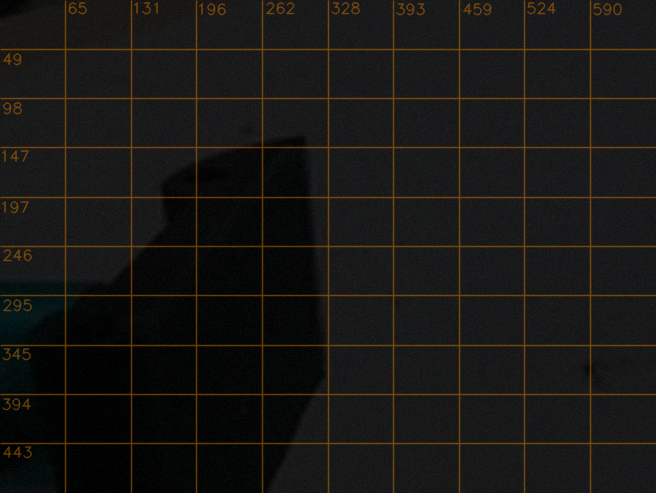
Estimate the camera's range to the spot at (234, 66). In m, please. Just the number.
0.396
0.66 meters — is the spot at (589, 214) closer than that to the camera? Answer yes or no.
yes
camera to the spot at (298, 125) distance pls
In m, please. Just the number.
0.361
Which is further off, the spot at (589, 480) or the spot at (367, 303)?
spot at (367, 303)
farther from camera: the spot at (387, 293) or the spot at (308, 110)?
spot at (308, 110)
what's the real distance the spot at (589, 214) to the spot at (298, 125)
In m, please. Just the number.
0.108
